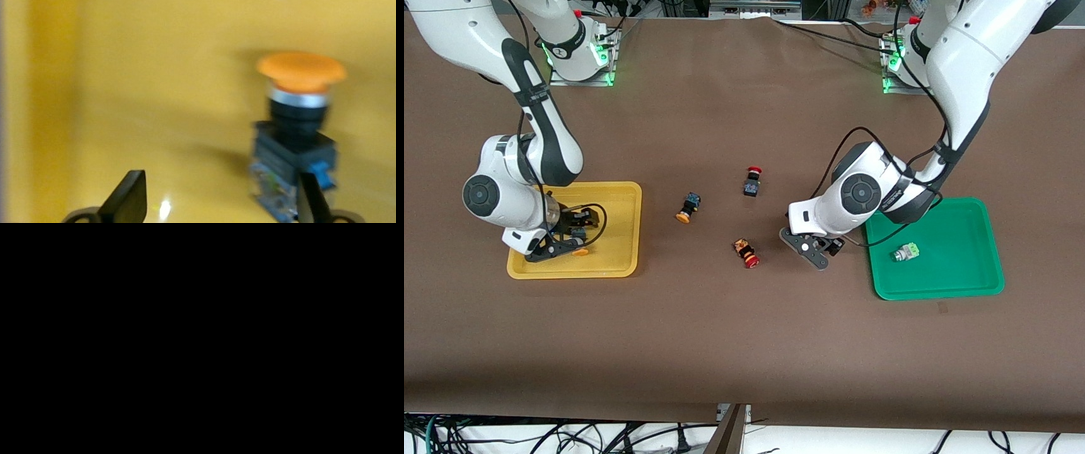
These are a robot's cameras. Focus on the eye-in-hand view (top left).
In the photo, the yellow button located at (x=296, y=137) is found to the right of the gripper.
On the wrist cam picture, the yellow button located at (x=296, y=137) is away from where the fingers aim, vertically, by 2.4 centimeters up.
